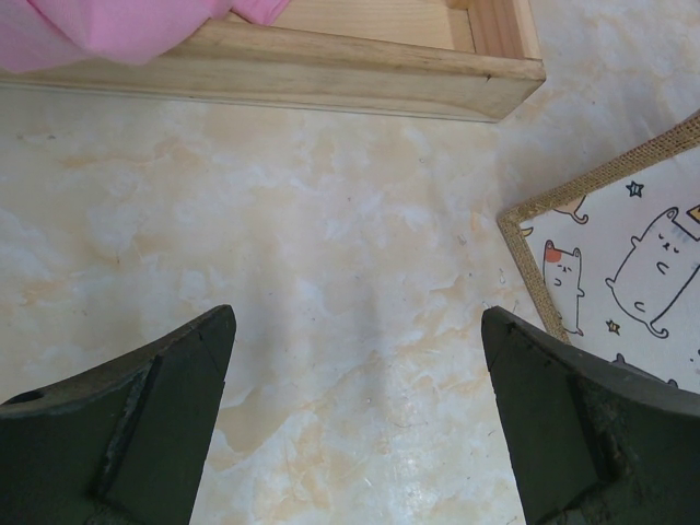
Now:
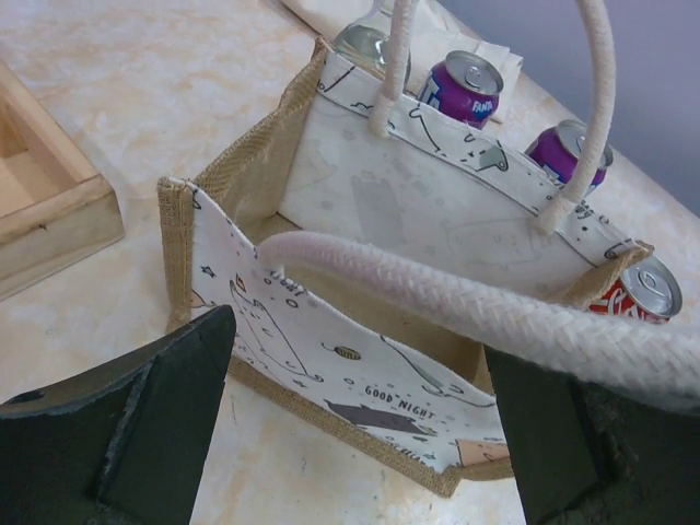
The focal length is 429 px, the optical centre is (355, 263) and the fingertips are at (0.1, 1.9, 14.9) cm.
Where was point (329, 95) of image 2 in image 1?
out of view
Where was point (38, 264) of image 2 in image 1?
[448, 104]
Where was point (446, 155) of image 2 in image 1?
out of view
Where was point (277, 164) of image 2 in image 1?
out of view
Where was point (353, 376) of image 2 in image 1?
out of view
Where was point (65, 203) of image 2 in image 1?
[511, 68]
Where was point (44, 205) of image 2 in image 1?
[496, 60]
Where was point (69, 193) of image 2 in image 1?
[516, 61]
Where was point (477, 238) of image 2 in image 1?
out of view
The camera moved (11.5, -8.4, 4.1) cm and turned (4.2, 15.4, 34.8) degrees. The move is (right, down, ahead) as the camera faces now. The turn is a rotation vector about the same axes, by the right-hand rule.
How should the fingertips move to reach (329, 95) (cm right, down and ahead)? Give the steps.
Same point in image 1: out of view, so can't triangulate
Depth by eye ~ 24.7 cm
Right of the camera = (x - centre x) * depth / focal length = (329 - 355) * 24.7 / 429 = -1.5 cm
Down from the camera = (y - centre y) * depth / focal length = (95 - 263) * 24.7 / 429 = -9.7 cm
From the fingertips = (right, down, depth) - fingertips = (-1.5, -9.7, 24.7) - (0.1, 1.9, 14.9) = (-1.6, -11.6, 9.8) cm
Between the fingers? no
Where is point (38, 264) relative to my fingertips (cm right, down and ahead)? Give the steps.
Same point in image 1: (448, 104)
Lens distortion: small
Without the rotation = (448, 104) rotated by (-4.2, -15.4, -34.8) degrees = (241, 146)
Parallax in x = 241 - 38 = 203 px
Pixels from centre = 241 - 355 = -114 px
Depth = (focal length * move right - pixels from centre * move ahead) / parallax = (429 * 11.5 - (-114) * 4.1) / 203 = (4933.5 - (-467.4)) / 203 = 5400.9 / 203 = 26.6 cm
Right of the camera ~ -20.0 cm
Down from the camera ~ 0.1 cm
From the fingertips = (right, down, depth) - fingertips = (-20.0, 0.1, 26.6) - (0.1, 1.9, 14.9) = (-20.1, -1.8, 11.7) cm
Between the fingers? no
